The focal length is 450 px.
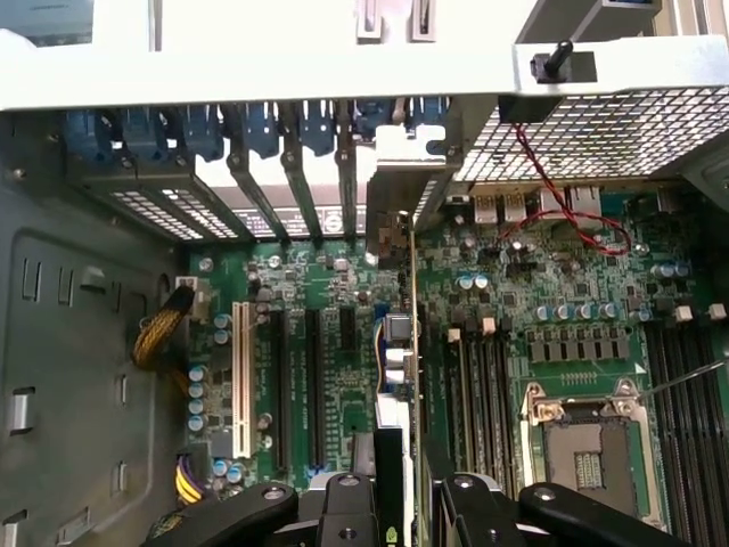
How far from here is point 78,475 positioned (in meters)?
0.170

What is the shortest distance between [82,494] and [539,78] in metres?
0.219

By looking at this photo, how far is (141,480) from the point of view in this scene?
21.9cm

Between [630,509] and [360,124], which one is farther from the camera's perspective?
[630,509]

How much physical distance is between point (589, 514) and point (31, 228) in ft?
0.592

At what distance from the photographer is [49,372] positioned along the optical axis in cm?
15.7

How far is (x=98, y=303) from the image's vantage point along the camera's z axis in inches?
7.45

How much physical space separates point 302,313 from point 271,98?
160mm

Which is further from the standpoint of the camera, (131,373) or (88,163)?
(131,373)

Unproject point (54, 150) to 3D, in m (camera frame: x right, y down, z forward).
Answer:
(-0.112, -0.046, 0.161)

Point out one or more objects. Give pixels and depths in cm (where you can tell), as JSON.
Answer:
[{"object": "CPU socket", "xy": [592, 445], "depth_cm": 25.8}, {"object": "gpu", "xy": [411, 315]}]

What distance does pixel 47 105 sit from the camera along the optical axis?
0.126 metres

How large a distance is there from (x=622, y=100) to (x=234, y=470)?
25.7 cm

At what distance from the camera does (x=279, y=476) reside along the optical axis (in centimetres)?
25.5

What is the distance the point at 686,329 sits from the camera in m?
0.267

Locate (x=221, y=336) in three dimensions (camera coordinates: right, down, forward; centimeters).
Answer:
(-8.3, 3.4, 26.0)

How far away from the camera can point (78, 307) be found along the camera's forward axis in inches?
6.88

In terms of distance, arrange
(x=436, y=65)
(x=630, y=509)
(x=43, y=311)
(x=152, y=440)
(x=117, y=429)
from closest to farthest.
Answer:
(x=436, y=65)
(x=43, y=311)
(x=117, y=429)
(x=152, y=440)
(x=630, y=509)
